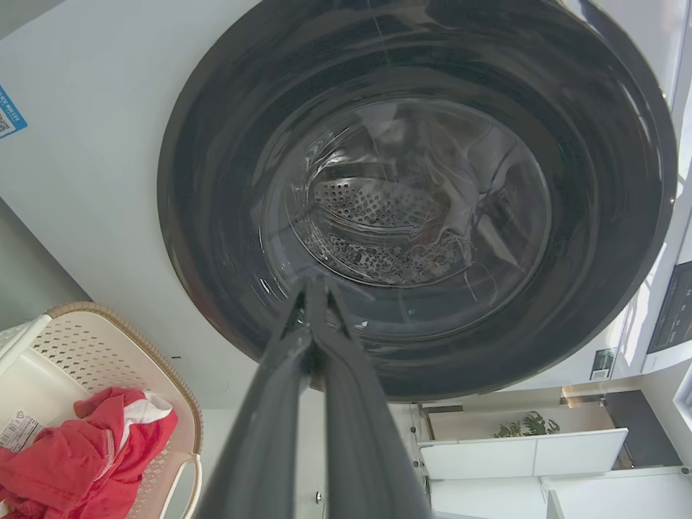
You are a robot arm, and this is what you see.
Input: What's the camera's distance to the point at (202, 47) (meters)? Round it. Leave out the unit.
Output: 0.30
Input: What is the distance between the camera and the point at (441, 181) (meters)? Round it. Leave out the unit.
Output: 0.39
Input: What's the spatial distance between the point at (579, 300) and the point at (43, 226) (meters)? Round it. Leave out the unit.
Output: 0.65
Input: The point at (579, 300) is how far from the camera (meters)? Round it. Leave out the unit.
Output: 0.39
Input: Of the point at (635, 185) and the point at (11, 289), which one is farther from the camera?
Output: point at (11, 289)
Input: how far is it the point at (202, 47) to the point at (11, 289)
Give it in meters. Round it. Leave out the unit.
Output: 0.40
